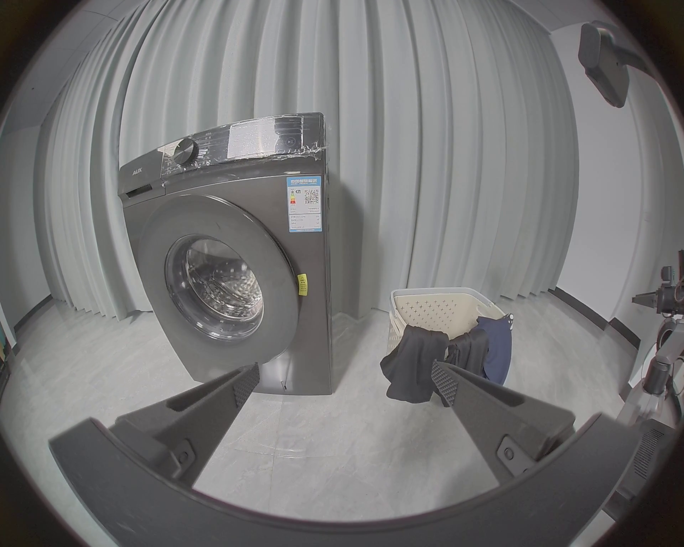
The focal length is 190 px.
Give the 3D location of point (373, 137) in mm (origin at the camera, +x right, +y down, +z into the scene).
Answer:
(138, -599, 701)

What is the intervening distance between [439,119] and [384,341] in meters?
1.139

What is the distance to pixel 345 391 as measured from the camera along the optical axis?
636mm

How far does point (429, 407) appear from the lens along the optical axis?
0.548 meters

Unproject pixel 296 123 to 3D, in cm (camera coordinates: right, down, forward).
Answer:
(-8.4, -27.8, 28.0)

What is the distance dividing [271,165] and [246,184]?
0.062 meters

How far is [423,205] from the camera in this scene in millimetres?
881

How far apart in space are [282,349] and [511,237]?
4.675 feet

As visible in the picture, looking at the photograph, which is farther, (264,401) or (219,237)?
(264,401)

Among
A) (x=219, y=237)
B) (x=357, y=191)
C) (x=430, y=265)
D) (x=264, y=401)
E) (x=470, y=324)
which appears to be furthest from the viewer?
(x=430, y=265)

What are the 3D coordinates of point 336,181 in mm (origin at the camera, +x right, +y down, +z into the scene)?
(-26, -424, 807)

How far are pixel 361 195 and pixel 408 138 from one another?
1.174ft

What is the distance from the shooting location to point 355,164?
0.756 m

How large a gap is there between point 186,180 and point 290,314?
1.221 ft

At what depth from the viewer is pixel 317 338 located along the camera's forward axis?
0.478m

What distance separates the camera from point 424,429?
0.474m

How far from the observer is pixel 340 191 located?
33.12 inches

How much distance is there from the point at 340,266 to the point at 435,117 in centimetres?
91.6

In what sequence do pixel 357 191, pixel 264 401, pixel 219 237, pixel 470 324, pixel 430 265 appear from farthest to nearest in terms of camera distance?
pixel 430 265 > pixel 357 191 > pixel 470 324 > pixel 264 401 > pixel 219 237

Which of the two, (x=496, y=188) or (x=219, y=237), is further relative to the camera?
(x=496, y=188)

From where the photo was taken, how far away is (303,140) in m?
0.289

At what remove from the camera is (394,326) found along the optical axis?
0.559m

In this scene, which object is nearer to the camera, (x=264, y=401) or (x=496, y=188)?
(x=264, y=401)
